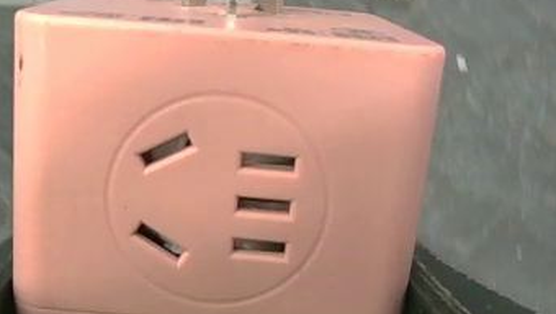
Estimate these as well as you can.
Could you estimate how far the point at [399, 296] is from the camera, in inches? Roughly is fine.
4 inches
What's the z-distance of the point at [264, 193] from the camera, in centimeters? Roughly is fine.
10 centimeters
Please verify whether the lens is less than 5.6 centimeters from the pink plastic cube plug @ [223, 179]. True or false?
false
